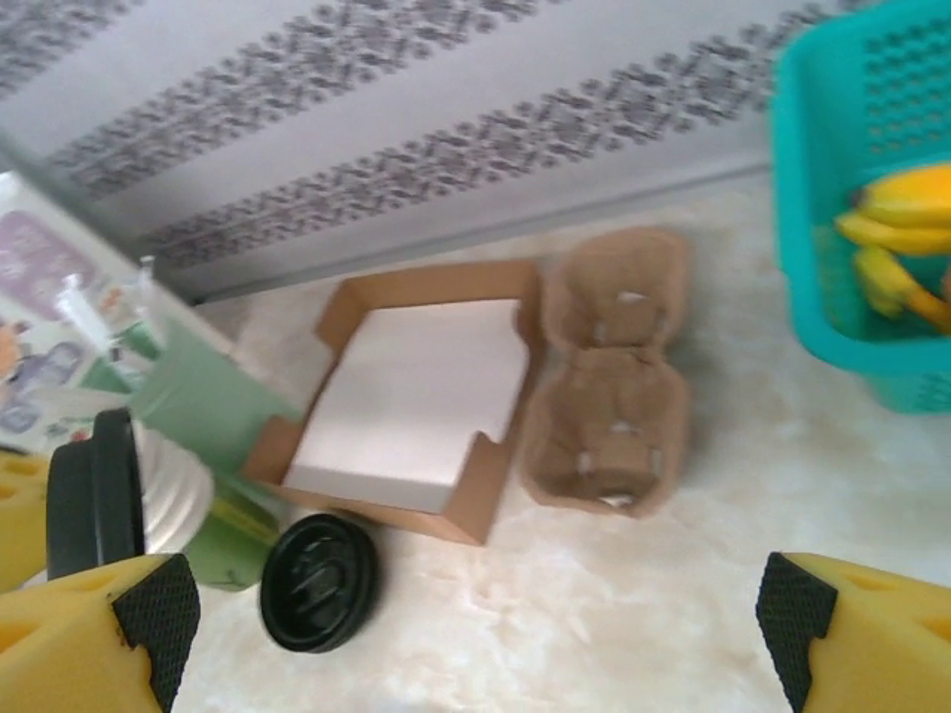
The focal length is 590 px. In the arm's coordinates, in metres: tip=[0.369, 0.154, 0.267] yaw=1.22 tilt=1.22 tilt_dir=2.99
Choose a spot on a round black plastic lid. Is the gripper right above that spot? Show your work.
Round black plastic lid: at (321, 571)
Spot straight below the gripper: below the image
Error right in the image ~ -0.245 m
Error up in the image ~ 0.129 m
Image right, in the arm's axes = (cos(yaw), sin(yaw)) = (cos(1.22), sin(1.22)) = (0.344, 0.939)
Image up, in the arm's axes = (-sin(yaw), cos(yaw)) = (-0.939, 0.344)
Move = error right * image right + error up * image up = -0.245 * (0.344, 0.939) + 0.129 * (-0.939, 0.344) = (-0.205, -0.186) m
New position = tip + move = (0.369, 0.154) + (-0.205, -0.186) = (0.164, -0.032) m
Length of the move = sqrt((-0.205)**2 + (-0.186)**2) = 0.277 m
Lined up (within 0.02 m)? 0.277 >= 0.02, so no
